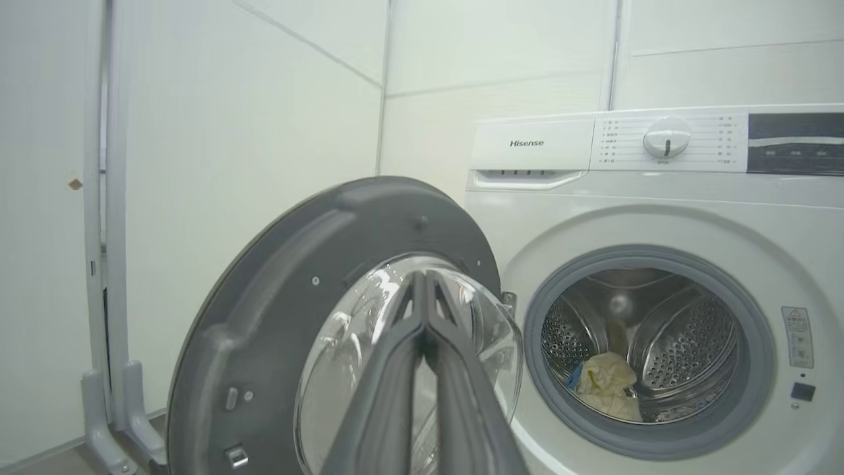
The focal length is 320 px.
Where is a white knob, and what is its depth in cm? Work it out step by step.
Pixel: (669, 130)
Edge pixels: (653, 123), (681, 151)
Apparent size = √((681 − 653)² + (151 − 123)²) = 40 px
Real size ≈ 5.1 cm
Distance = focal length × real size ÷ apparent size = 320 × 5.1 ÷ 40 = 40.8 cm
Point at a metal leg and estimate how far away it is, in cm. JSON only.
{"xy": [103, 443], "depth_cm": 70.4}
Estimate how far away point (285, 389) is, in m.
0.264
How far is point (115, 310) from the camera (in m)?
0.713
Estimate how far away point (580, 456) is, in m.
0.527
